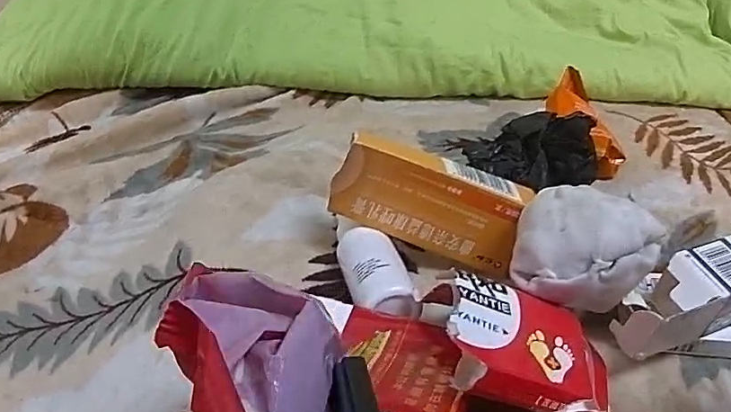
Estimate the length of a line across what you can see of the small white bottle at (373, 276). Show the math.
Physical size ≈ 3.0 cm
Edges: (347, 286), (405, 265)
Size in the image = √((405 − 347)² + (286 − 265)²) = 62 px
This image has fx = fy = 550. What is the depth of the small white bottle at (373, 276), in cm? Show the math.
Distance = focal length × physical size ÷ size in the image = 550 × 3.0 ÷ 62 = 26.6 cm
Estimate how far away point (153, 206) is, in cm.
36.6
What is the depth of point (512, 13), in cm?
49.9
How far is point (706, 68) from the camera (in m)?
0.427
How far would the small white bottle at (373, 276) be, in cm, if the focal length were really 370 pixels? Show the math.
Distance = focal length × physical size ÷ size in the image = 370 × 3.0 ÷ 62 = 17.9 cm
